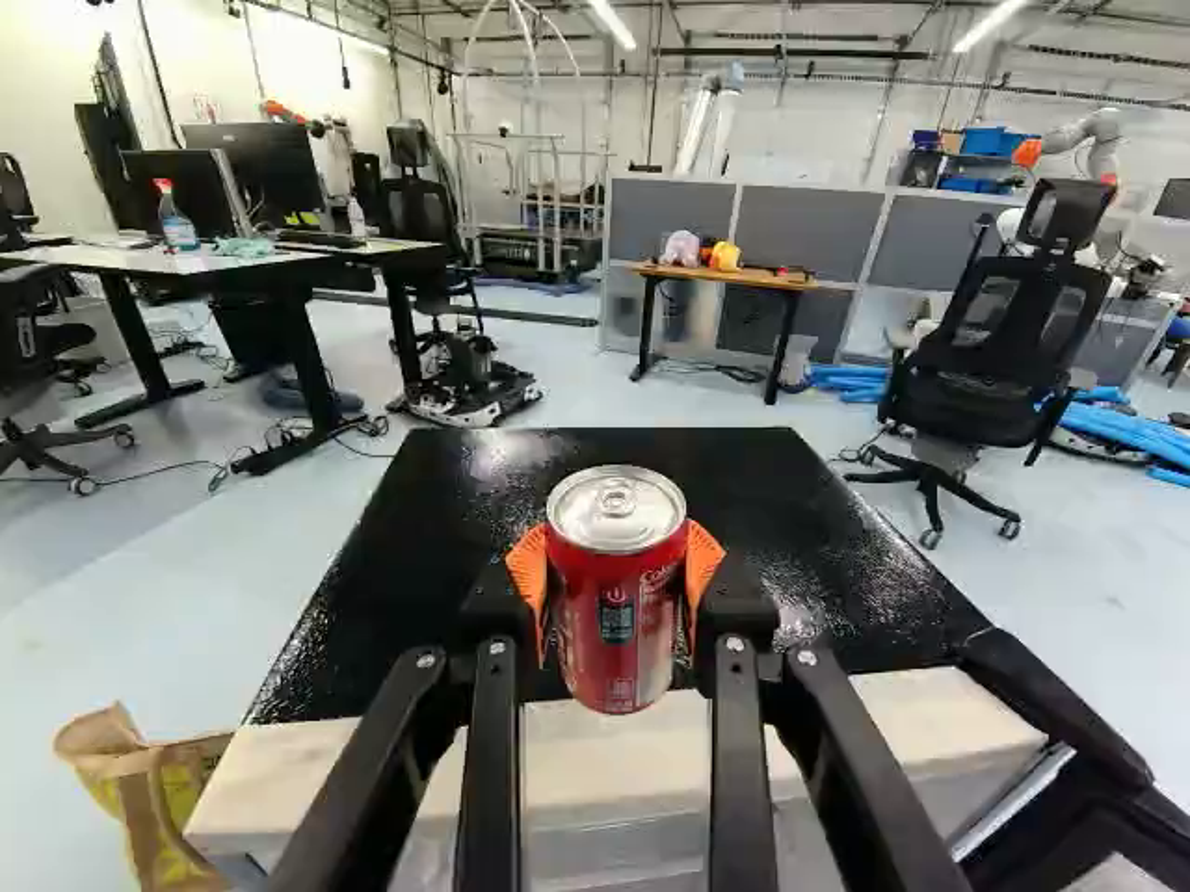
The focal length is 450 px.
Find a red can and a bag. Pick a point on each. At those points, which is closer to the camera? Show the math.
Red can: pixel (614, 515), depth: about 16.5 cm
Bag: pixel (145, 785), depth: about 66.0 cm
Depths: 16.5 < 66.0
Answer: red can
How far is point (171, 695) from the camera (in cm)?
100.9
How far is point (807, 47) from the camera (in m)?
5.83
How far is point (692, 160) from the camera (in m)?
3.05
